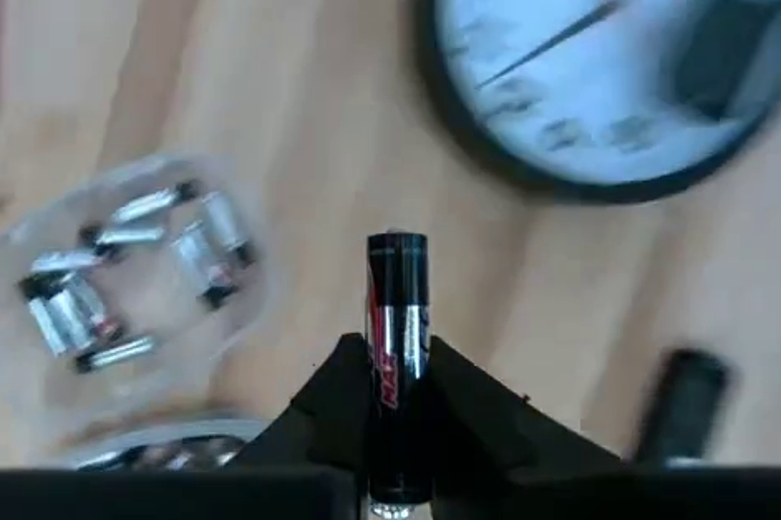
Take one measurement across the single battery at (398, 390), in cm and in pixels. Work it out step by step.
Actual size ≈ 5.0 cm
Edges: (396, 232), (400, 517)
Size in pixels = √((400 − 396)² + (517 − 232)²) = 285 px
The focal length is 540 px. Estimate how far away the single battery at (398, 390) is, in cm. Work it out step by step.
Distance = focal length × actual size / size in pixels = 540 × 5.0 / 285 = 9.5 cm
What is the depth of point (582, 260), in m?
0.34
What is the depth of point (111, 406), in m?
0.32
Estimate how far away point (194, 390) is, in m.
0.32
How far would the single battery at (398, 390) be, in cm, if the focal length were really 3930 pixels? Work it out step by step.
Distance = focal length × actual size / size in pixels = 3930 × 5.0 / 285 = 68.9 cm
